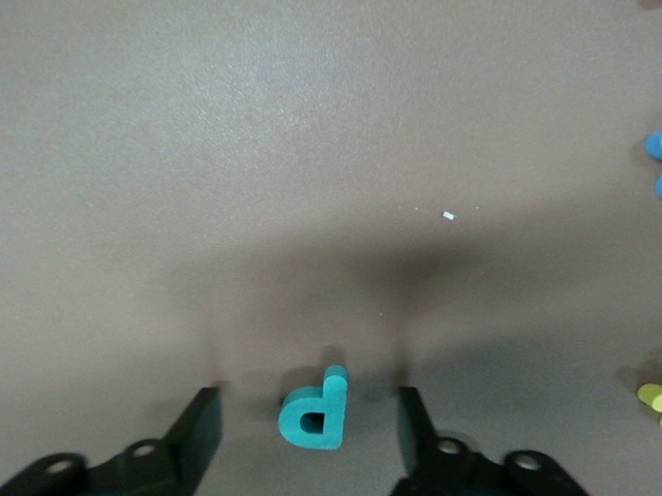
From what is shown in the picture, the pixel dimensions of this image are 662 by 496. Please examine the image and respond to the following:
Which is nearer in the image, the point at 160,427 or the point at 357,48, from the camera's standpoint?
the point at 357,48

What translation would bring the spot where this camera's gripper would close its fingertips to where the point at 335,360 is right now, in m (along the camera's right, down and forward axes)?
(0.011, -0.021, -0.009)

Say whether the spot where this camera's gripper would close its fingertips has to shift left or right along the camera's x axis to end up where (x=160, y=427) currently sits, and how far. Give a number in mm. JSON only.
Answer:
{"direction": "left", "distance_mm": 60}

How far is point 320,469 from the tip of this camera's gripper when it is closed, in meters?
0.03

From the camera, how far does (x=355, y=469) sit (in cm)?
16.3

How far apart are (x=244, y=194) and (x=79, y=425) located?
11.6cm

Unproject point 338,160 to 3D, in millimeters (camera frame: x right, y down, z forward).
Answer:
(2, -33, 142)

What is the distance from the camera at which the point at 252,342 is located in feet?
0.51

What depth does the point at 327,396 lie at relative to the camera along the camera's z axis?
14.9 centimetres

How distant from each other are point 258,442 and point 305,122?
126 mm

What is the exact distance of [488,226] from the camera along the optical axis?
14.6 centimetres

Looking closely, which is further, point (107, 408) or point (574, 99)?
point (107, 408)

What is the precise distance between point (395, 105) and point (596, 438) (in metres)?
0.15

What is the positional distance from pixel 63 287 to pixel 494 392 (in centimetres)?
17.1

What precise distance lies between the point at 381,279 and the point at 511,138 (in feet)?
0.22

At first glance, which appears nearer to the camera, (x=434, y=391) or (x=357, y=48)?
(x=357, y=48)

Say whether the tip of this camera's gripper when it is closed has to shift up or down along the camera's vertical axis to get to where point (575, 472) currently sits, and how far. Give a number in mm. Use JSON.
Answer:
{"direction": "down", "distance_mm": 28}

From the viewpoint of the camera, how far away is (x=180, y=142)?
0.14 meters

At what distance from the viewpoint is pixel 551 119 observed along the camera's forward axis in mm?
139

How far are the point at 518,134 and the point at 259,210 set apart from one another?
9.6 cm

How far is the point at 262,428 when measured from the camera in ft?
0.53

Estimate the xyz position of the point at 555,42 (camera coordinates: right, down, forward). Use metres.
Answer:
(0.075, -0.071, 0.135)

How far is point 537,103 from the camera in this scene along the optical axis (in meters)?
0.14

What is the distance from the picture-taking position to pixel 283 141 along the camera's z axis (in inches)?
5.55

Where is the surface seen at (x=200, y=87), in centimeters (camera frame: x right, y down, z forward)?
(-4.6, -5.7, 13.8)
